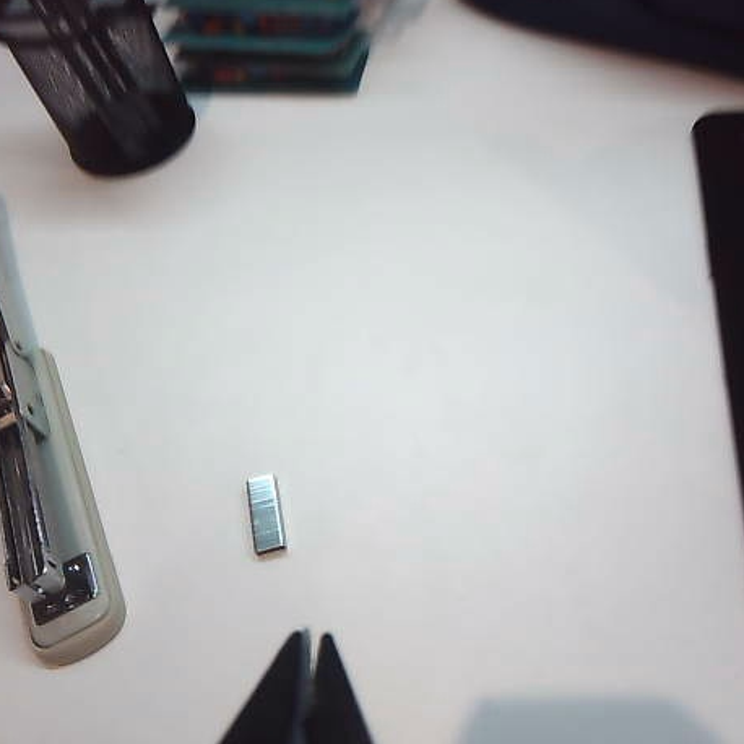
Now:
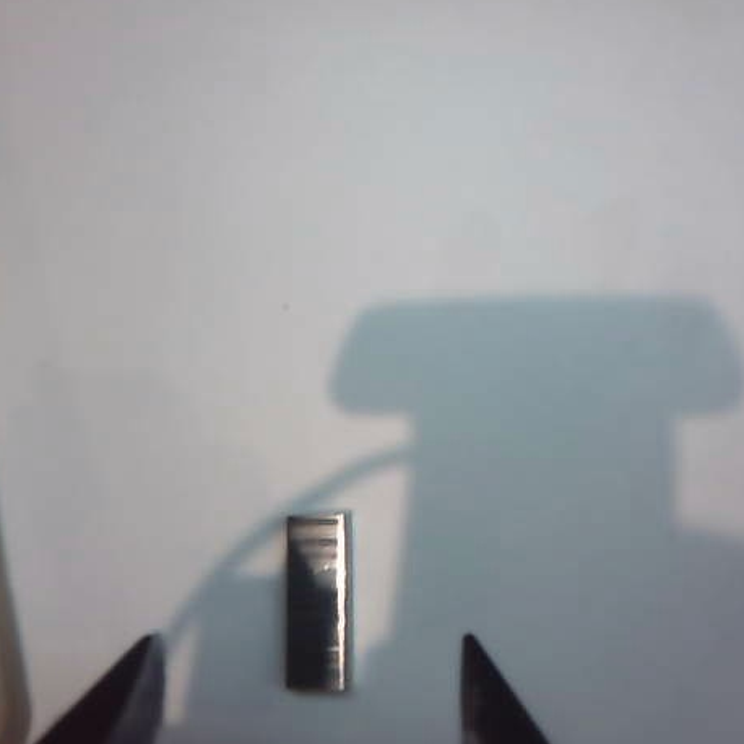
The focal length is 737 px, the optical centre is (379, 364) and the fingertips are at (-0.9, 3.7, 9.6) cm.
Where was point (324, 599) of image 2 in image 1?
[268, 510]
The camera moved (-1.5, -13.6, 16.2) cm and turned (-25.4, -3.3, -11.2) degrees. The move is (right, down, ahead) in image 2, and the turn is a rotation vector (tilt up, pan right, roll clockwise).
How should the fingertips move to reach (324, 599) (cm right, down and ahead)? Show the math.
Match in image 1: (268, 510)
Lens distortion: small
Corrected for the turn = (268, 510) rotated by (25.4, 3.3, 11.2) degrees = (316, 159)
Shift in y = 159 - 599 = -440 px
Pixels from centre = 159 - 364 = -205 px
Depth = (focal length × move down - pixels from centre × move ahead) / shift = (737 × (-13.6) - (-205) × 16.2) / (-440) = (-10023.2 - (-3321)) / (-440) = -6702.2 / (-440) = 15.2 cm
Right of the camera = (x - centre x) × depth / focal length = (324 - 379) × 15.2 / 737 = -1.1 cm
Down from the camera = (y - centre y) × depth / focal length = (599 - 364) × 15.2 / 737 = 4.8 cm
Offset = (right, down, depth) - fingertips = (-1.1, 4.8, 15.2) - (-0.9, 3.7, 9.6) = (-0.2, 1.1, 5.6) cm
Between the fingers? no
